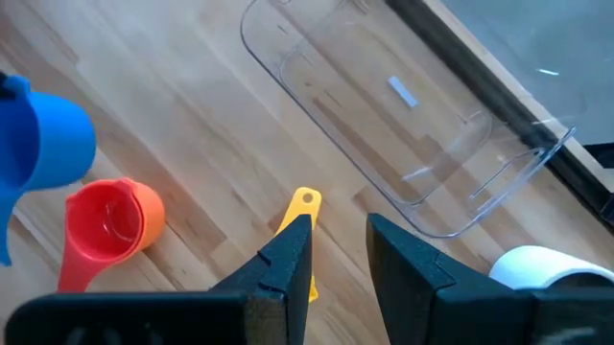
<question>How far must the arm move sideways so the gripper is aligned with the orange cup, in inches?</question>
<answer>9.4 inches left or so.</answer>
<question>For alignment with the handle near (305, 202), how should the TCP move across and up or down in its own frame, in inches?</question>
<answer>Shift 0.7 inches left and 3.6 inches down.</answer>
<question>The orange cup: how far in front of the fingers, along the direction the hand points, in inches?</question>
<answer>That'd be 8.8 inches.</answer>
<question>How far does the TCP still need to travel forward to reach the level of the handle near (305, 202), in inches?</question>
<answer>Estimated 8.1 inches.</answer>
